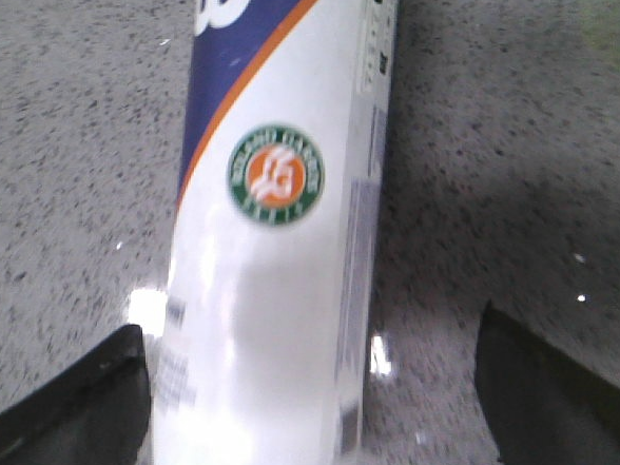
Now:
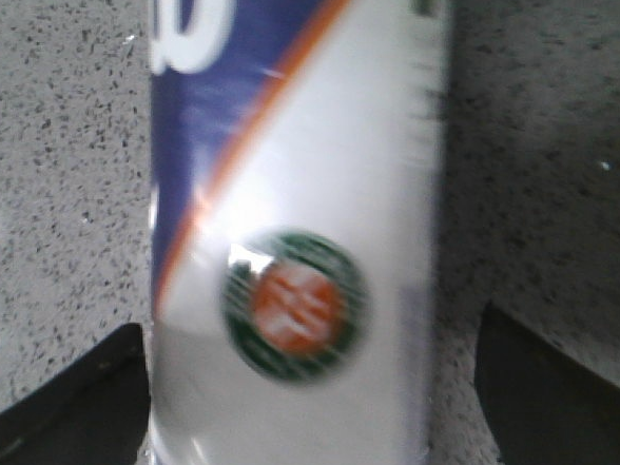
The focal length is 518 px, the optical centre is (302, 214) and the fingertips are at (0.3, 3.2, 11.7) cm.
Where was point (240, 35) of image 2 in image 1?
[263, 4]
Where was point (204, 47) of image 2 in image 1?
[234, 10]
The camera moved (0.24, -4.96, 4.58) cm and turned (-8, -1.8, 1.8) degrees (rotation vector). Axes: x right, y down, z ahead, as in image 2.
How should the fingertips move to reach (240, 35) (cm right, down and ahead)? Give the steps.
Same point in image 1: (263, 4)
Lens distortion: small
Corrected for the turn = (263, 4) rotated by (8, 1.8, -1.8) degrees = (269, -84)
Shift in y = -84 - 35 = -119 px
Pixels from centre = -84 - 214 = -298 px
Depth = (focal length * move down - pixels from centre * move ahead) / shift = (518 * (-4.96) - (-298) * 4.58) / (-119) = (-2569.28 - (-1364.84)) / (-119) = -1204.44 / (-119) = 10.1 cm
Right of the camera = (x - centre x) * depth / focal length = (240 - 302) * 10.1 / 518 = -1.2 cm
Down from the camera = (y - centre y) * depth / focal length = (35 - 214) * 10.1 / 518 = -3.5 cm
Offset = (right, down, depth) - fingertips = (-1.2, -3.5, 10.1) - (0.3, 3.2, 11.7) = (-1.5, -6.7, -1.6) cm
Would the fingertips close on that exact spot? no
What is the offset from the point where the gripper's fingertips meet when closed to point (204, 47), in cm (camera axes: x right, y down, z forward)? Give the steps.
Same point in image 1: (234, 10)
Lens distortion: small
Corrected for the turn = (234, 10) rotated by (8, 1.8, -1.8) degrees = (238, -76)
Shift in y = -76 - 47 = -123 px
Pixels from centre = -76 - 214 = -290 px
Depth = (focal length * move down - pixels from centre * move ahead) / shift = (518 * (-4.96) - (-290) * 4.58) / (-123) = (-2569.28 - (-1328.2)) / (-123) = -1241.08 / (-123) = 10.1 cm
Right of the camera = (x - centre x) * depth / focal length = (204 - 302) * 10.1 / 518 = -1.9 cm
Down from the camera = (y - centre y) * depth / focal length = (47 - 214) * 10.1 / 518 = -3.3 cm
Offset = (right, down, depth) - fingertips = (-1.9, -3.3, 10.1) - (0.3, 3.2, 11.7) = (-2.2, -6.5, -1.6) cm
Would the fingertips close on that exact spot? no
